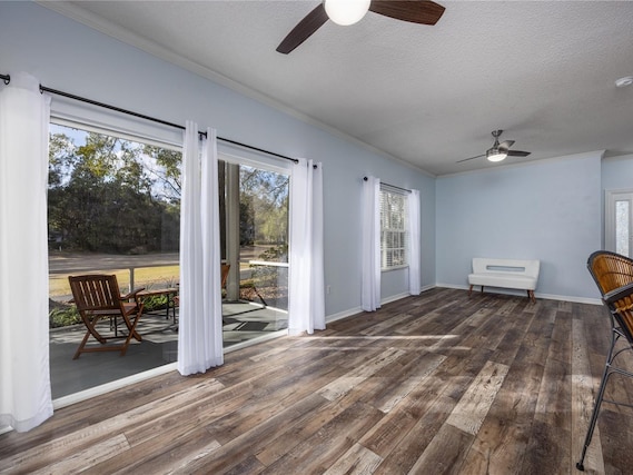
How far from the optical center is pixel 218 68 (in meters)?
2.52

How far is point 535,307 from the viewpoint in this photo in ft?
15.2

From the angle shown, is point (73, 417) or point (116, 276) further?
point (116, 276)

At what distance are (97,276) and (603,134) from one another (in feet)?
21.2

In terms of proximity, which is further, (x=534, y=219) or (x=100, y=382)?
(x=534, y=219)

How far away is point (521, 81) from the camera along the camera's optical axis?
8.92ft

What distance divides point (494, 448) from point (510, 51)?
2.84 meters

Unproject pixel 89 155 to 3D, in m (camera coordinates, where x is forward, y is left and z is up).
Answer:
(2.09, 1.74, 0.63)

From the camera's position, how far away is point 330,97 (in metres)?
3.06

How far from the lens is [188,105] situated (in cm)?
245

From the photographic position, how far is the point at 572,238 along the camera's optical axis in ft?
16.7

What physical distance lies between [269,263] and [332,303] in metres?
1.06

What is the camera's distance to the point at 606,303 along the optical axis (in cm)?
108

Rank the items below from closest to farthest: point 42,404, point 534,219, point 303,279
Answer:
1. point 42,404
2. point 303,279
3. point 534,219

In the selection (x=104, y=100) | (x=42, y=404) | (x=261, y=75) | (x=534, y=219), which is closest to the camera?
(x=42, y=404)

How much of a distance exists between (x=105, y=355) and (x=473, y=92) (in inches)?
170

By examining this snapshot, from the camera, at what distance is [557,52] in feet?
7.53

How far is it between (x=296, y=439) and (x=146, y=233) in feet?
6.65

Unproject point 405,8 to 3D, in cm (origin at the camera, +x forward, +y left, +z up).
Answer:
(148, -47, 122)

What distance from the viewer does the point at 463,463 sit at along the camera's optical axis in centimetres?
143

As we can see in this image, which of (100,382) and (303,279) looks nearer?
(100,382)

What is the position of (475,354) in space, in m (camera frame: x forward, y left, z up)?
(2.78, -1.58, -1.16)

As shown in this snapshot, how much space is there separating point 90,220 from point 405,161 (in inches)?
200
